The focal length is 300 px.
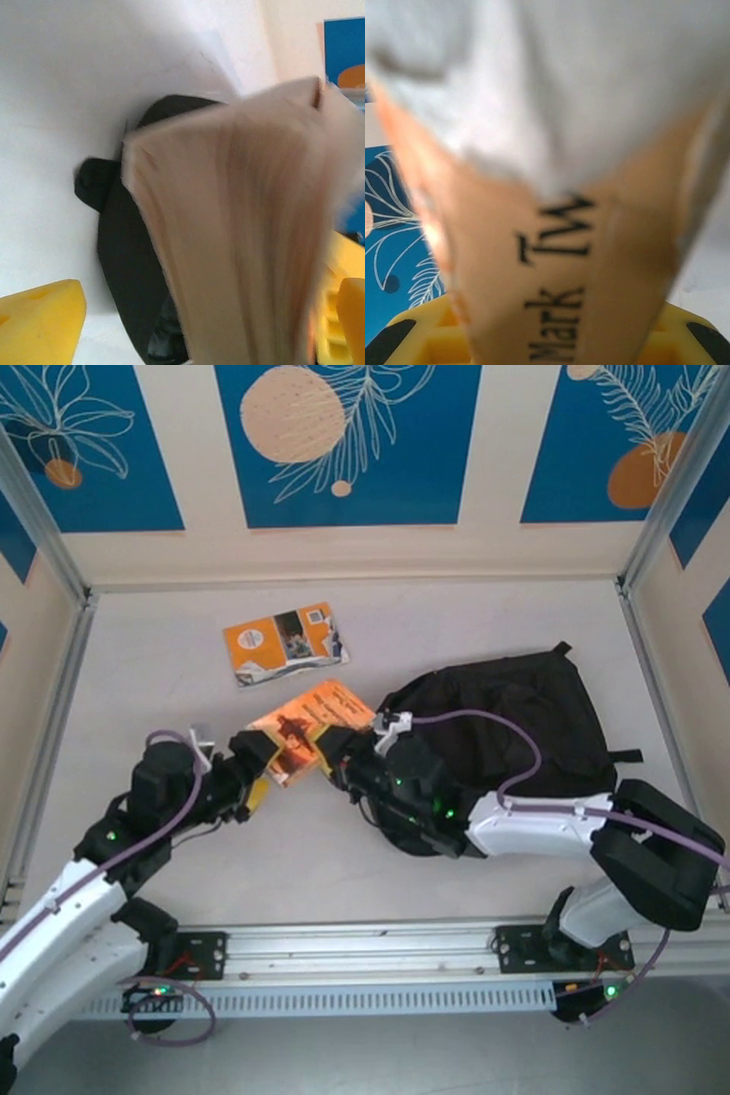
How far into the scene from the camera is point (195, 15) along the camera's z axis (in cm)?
40.2

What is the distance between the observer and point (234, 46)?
1.746 ft

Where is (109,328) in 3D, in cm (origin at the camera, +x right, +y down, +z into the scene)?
(-8.0, 16.2, 33.8)

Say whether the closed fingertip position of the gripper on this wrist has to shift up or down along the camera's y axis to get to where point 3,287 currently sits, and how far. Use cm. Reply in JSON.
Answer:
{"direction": "down", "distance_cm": 4.2}

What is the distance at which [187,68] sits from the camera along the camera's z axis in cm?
40.4

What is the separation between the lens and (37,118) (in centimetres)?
23.0

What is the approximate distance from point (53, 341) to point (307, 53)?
2.673 ft

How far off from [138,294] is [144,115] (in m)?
0.185

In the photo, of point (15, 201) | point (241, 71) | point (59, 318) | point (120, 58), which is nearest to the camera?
point (59, 318)

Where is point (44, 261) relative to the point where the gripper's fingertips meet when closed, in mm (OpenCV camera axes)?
(-121, 30, 159)

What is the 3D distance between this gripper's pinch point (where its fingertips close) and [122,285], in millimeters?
202

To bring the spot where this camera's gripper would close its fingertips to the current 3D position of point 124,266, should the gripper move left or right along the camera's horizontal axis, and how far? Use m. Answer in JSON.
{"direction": "left", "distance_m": 0.061}

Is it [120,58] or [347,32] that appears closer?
[120,58]

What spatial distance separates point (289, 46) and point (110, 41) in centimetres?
58.6

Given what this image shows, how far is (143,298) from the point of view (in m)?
0.264

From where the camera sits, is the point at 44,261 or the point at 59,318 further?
the point at 44,261

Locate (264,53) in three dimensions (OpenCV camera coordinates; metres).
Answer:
(0.197, -0.307, 0.696)

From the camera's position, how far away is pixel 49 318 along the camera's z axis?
0.078 meters

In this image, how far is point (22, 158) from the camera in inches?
8.83

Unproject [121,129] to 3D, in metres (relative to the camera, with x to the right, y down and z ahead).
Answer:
(-0.061, -0.054, 0.309)

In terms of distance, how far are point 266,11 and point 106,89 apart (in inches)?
20.73

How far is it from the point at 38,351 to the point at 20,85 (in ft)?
0.639

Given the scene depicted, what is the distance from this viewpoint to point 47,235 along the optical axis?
9.89 inches

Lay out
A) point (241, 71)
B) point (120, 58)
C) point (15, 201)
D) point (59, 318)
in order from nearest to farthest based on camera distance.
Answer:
point (59, 318) → point (15, 201) → point (120, 58) → point (241, 71)

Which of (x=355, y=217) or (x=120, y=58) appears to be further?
(x=355, y=217)

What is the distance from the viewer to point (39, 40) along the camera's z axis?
222mm

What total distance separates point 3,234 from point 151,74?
21.7 centimetres
